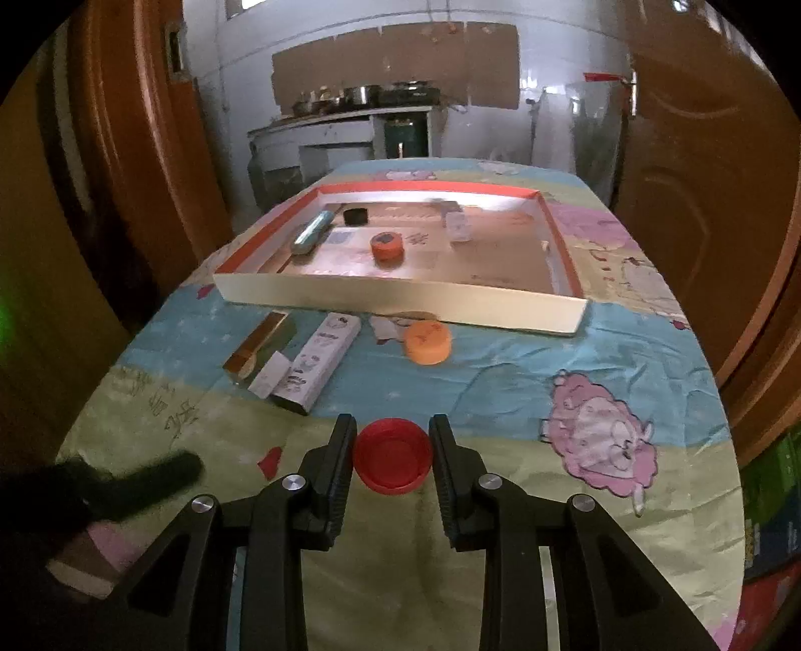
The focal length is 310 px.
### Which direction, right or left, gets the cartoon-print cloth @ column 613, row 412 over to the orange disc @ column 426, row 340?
left

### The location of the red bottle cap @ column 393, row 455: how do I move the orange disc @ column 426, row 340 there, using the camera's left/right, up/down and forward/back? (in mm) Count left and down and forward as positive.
(+20, +45, -75)

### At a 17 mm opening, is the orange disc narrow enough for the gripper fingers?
nope

